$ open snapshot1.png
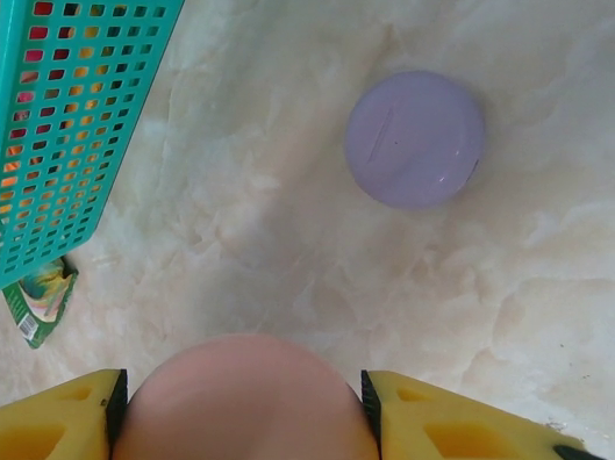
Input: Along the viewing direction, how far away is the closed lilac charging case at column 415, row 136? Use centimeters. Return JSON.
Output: {"result_cm": 15.6}
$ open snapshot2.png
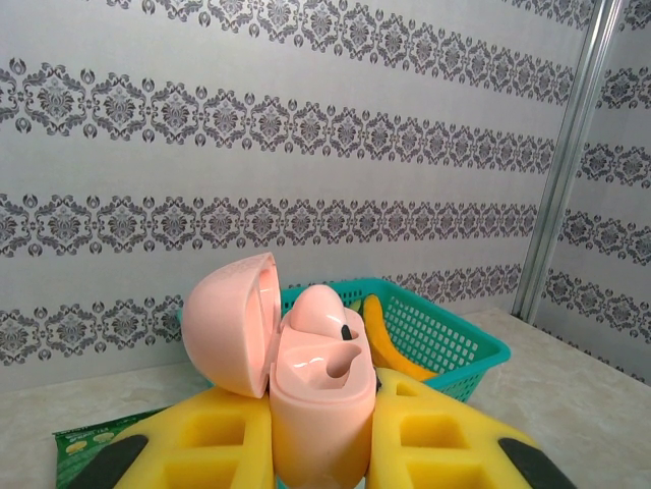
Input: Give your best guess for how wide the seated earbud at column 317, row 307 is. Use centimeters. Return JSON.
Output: {"result_cm": 1.2}
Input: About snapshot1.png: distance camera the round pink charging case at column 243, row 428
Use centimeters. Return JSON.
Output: {"result_cm": 7.4}
